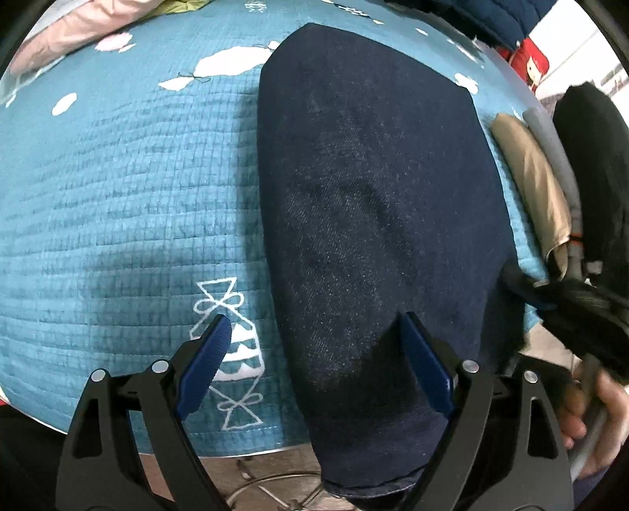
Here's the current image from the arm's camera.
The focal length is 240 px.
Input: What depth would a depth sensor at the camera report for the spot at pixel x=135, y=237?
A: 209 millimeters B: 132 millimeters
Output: B
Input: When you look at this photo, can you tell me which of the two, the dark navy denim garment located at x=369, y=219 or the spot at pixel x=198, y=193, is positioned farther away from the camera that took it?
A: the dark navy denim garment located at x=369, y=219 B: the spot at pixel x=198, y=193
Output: B
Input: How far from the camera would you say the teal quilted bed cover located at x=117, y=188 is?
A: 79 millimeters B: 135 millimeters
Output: B
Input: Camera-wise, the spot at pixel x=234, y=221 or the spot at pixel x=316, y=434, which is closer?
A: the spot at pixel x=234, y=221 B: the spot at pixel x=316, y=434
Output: B
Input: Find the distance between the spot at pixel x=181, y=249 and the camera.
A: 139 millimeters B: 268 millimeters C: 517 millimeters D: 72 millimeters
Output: A
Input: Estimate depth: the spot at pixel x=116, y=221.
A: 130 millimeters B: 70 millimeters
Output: A
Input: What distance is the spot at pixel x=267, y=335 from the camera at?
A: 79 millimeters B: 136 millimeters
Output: B
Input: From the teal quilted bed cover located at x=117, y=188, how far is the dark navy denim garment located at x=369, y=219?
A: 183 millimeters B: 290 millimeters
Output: A
